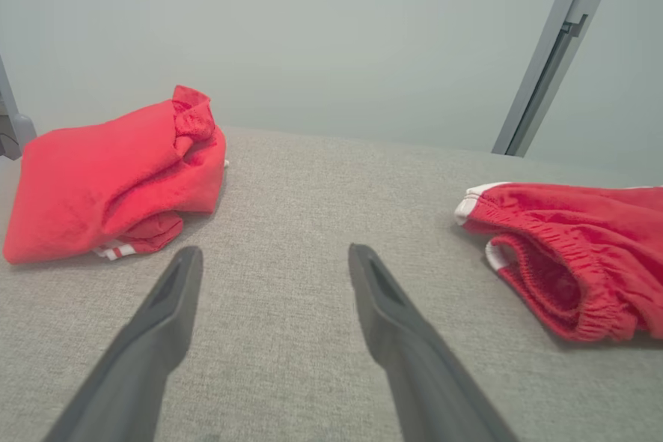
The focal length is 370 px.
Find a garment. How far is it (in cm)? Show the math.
Position in the image: (117, 173)
Edges: (9, 225), (224, 147)
Span in pixels = √((224 − 9)² + (225 − 147)²) = 229 px
True span ≈ 15.0 cm
Distance = focal length × true span ÷ span in pixels = 370 × 15.0 ÷ 229 = 24.2 cm
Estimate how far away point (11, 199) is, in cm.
29.5
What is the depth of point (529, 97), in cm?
64.6
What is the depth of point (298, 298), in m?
0.215
